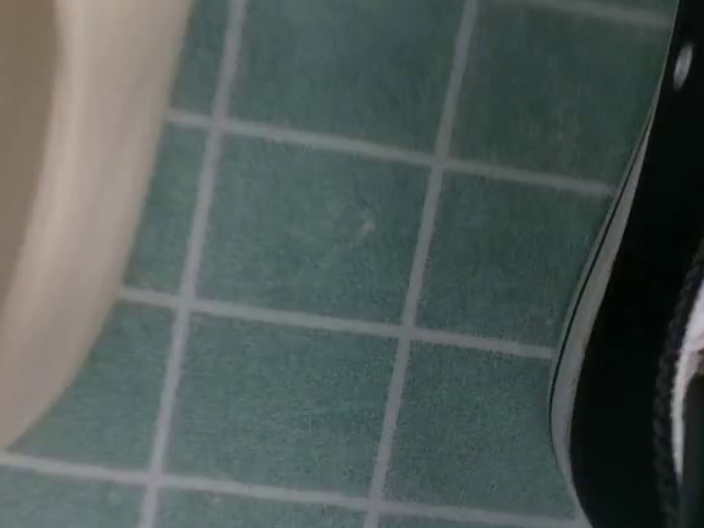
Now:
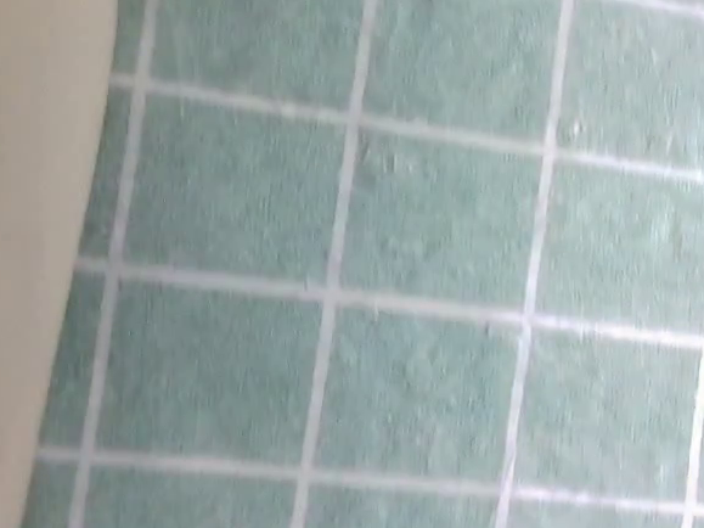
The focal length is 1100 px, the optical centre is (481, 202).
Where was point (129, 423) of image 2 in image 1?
[261, 91]
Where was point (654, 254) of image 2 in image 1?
out of view
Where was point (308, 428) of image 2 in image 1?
[445, 112]
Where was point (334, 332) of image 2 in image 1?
[478, 12]
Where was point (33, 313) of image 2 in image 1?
out of view
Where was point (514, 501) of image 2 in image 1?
hidden
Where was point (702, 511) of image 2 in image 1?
out of view
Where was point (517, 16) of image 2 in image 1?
out of view
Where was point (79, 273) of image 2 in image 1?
out of view
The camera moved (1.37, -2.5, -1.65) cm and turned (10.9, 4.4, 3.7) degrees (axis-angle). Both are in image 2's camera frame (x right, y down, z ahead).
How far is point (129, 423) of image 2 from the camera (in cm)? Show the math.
Match in image 1: (261, 91)
Lens distortion: small
Corrected for the turn = (261, 91) rotated by (-10.9, -4.4, -3.7) degrees = (171, 318)
Parallax in y = 318 − 423 = -105 px
Pixels from centre = 318 − 202 = 116 px
Depth = (focal length × move down − pixels from centre × move ahead) / parallax = (1100 × (-2.5) − 116 × (-1.65)) / (-105) = (-2750 − (-191.4)) / (-105) = -2558.6 / (-105) = 24.4 cm
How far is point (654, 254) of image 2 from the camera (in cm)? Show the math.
Match in image 1: out of view, so can't triangulate
Depth by eye ≈ 27.3 cm
